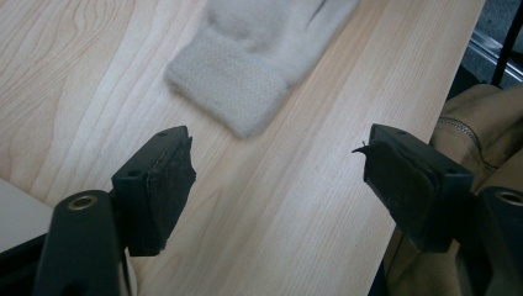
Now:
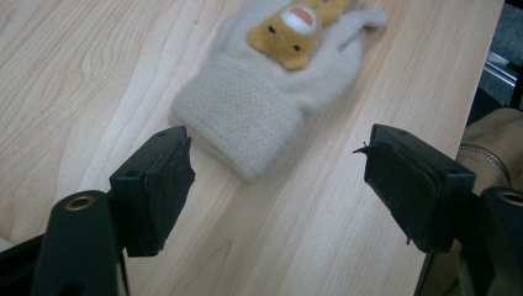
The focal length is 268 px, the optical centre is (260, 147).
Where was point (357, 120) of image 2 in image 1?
[345, 82]
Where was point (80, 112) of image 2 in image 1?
[75, 64]
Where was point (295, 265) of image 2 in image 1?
[281, 214]
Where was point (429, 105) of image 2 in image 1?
[416, 71]
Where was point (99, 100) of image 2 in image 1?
[93, 53]
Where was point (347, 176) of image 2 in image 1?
[333, 135]
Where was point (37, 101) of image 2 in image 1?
[31, 51]
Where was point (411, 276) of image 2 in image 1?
[387, 227]
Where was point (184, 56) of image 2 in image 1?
[178, 13]
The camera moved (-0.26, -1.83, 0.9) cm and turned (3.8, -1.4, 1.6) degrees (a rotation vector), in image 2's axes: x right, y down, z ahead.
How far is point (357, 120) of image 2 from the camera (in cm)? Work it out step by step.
In image 1: (345, 82)
Lens distortion: small
Without the rotation = (345, 82) rotated by (-3.8, 1.4, -1.6) degrees = (349, 98)
Shift in y = 98 − 120 = -22 px
Pixels from centre = 98 − 147 = -49 px
Depth = (focal length × move down − pixels from centre × move ahead) / shift = (268 × (-1.83) − (-49) × 0.9) / (-22) = (-490.44 − (-44.1)) / (-22) = -446.34 / (-22) = 20.3 cm
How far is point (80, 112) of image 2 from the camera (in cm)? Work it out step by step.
In image 1: (75, 64)
Lens distortion: small
Without the rotation = (75, 64) rotated by (-3.8, 1.4, -1.6) degrees = (86, 89)
Shift in y = 89 − 112 = -23 px
Pixels from centre = 89 − 147 = -58 px
Depth = (focal length × move down − pixels from centre × move ahead) / shift = (268 × (-1.83) − (-58) × 0.9) / (-23) = (-490.44 − (-52.2)) / (-23) = -438.24 / (-23) = 19.1 cm
